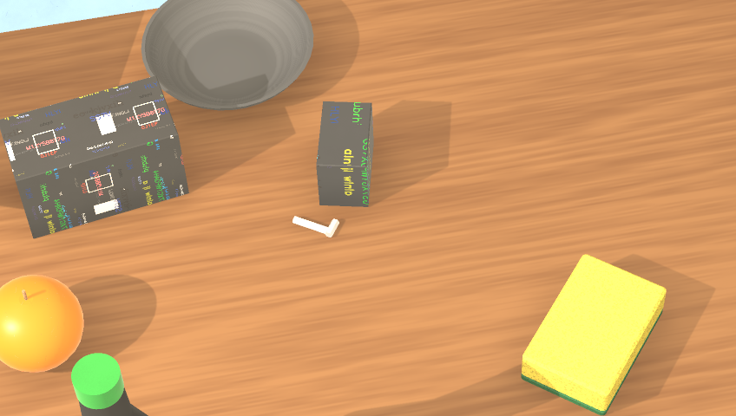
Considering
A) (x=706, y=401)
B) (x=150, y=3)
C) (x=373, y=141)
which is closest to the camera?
(x=706, y=401)

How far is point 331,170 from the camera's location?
4.708ft

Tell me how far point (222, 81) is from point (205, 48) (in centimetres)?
4.2

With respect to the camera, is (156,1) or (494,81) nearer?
(494,81)

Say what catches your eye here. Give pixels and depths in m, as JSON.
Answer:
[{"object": "sponge", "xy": [593, 334], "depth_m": 1.358}]

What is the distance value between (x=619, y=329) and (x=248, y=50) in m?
0.422

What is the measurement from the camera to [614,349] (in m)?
1.350

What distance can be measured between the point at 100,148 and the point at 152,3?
4.608ft

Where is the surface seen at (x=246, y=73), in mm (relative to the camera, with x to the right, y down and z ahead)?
(-103, -114, 1554)

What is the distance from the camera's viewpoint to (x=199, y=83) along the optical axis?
5.082 feet

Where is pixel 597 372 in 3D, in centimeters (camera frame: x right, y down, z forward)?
(16.8, 12.0, 133.9)

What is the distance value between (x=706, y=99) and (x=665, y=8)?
0.106 m

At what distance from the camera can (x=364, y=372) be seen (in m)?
1.382

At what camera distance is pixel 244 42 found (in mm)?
1574

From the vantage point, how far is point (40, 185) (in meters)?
1.415

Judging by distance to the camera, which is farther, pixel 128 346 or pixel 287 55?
pixel 287 55

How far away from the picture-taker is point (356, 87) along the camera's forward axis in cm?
154.7

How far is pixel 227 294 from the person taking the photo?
4.682ft
